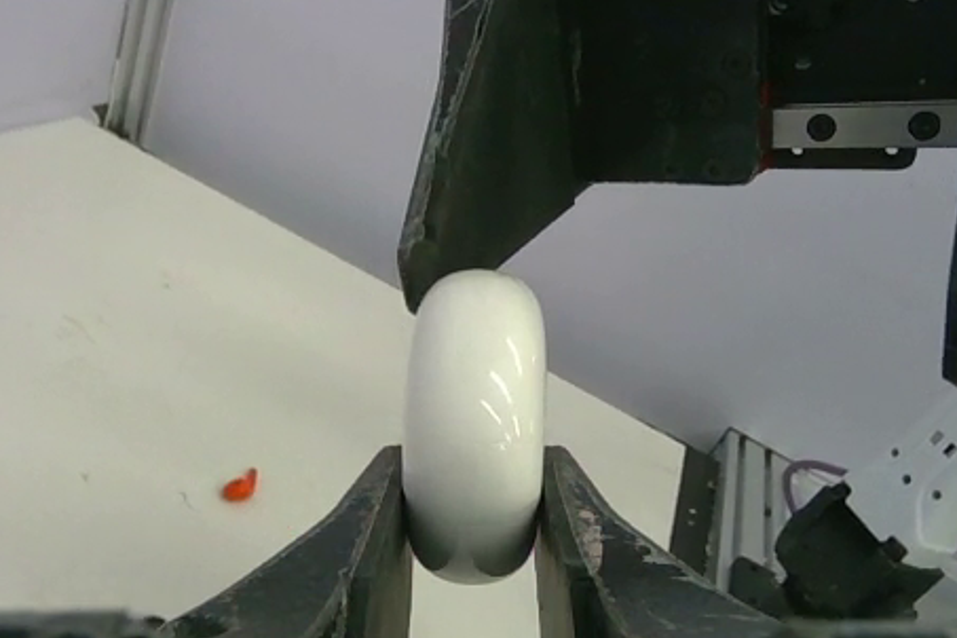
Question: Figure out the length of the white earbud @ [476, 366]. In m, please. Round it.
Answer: Approximately 0.04m.

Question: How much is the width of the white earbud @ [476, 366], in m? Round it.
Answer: Approximately 0.02m.

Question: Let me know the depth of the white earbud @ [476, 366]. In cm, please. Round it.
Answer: Approximately 11cm.

